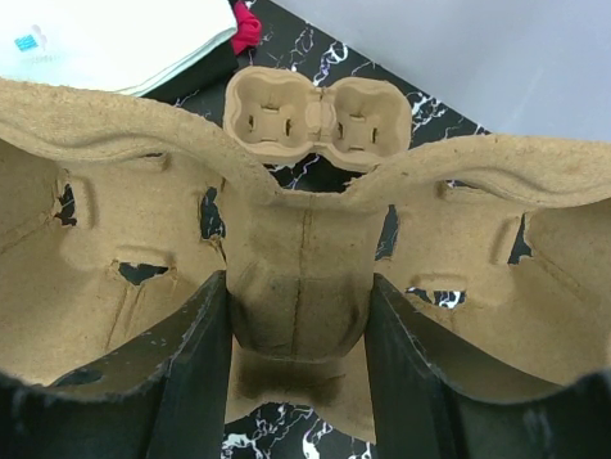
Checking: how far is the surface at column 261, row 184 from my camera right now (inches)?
around 4.3 inches

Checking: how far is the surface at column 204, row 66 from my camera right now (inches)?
around 23.4 inches

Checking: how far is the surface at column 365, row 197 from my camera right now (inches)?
around 4.4 inches

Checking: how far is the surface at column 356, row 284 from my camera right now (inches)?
around 5.0 inches

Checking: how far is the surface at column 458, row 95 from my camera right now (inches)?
around 25.8 inches

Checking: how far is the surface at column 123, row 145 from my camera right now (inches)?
around 4.3 inches

